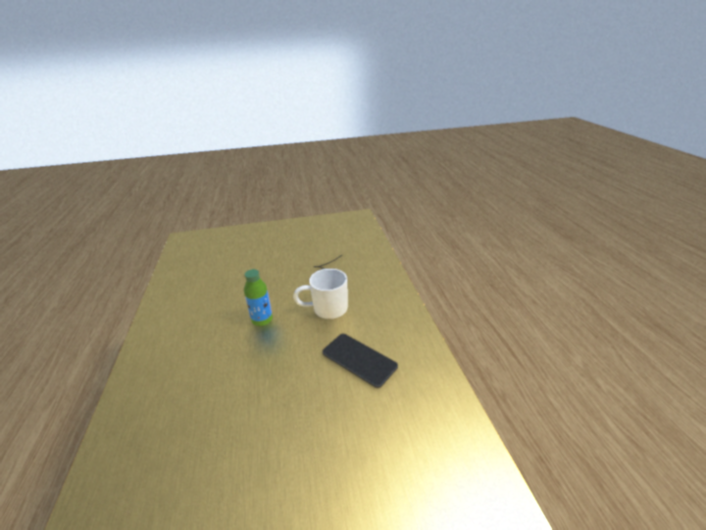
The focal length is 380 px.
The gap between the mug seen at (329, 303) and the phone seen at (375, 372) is 5.8 centimeters.
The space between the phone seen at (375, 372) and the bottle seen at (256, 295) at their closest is 15.6 centimeters.
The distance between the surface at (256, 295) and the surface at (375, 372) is 29.3 centimeters.
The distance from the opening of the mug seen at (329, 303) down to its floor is 7.7 centimeters.
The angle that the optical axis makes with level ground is 34 degrees.
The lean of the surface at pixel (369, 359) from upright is 90 degrees.
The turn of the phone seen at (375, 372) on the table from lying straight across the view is 39 degrees.
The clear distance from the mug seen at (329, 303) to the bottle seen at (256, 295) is 5.4 centimeters.
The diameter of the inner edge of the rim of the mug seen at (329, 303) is 7.9 centimeters.
